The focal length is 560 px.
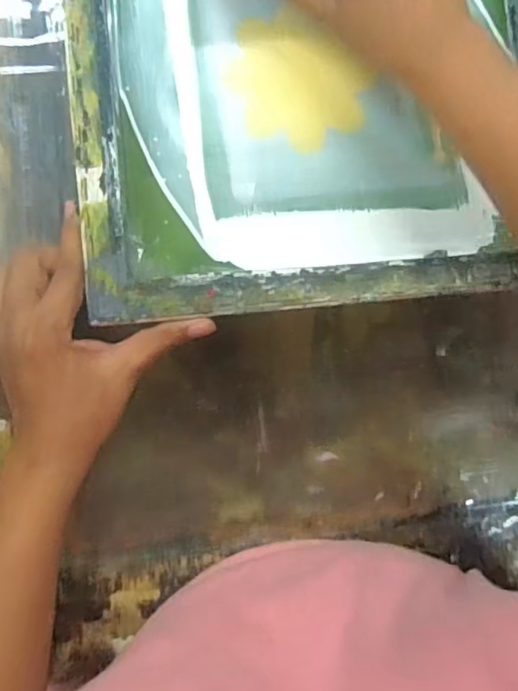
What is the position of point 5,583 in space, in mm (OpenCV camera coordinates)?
(-146, 131, 353)

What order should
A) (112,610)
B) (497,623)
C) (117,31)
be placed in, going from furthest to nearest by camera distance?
(112,610)
(117,31)
(497,623)

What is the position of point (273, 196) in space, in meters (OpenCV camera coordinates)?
(0.010, -0.109, 0.389)

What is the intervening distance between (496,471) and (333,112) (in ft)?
0.967

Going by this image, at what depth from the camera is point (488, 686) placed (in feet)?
0.793

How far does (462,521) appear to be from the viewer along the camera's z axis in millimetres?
446

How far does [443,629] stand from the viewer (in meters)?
0.288

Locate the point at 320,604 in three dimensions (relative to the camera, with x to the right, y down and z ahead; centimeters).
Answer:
(3.4, 13.6, 34.1)

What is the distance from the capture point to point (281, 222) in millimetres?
393

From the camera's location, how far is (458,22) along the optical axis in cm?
30.2

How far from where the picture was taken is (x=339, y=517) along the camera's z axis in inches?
17.33

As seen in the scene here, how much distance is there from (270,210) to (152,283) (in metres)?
0.104

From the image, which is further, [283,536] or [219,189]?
[283,536]

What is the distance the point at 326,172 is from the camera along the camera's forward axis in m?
0.389

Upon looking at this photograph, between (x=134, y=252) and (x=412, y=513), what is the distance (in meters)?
0.277

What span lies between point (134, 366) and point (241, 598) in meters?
0.149

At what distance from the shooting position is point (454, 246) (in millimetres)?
411

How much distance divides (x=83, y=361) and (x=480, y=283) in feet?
0.859

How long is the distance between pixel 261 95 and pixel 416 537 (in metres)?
0.342

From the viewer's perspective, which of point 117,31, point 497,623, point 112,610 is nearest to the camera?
point 497,623

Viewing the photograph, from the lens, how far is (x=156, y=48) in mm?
367

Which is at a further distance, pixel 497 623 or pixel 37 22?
pixel 37 22

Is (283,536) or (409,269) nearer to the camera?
(409,269)
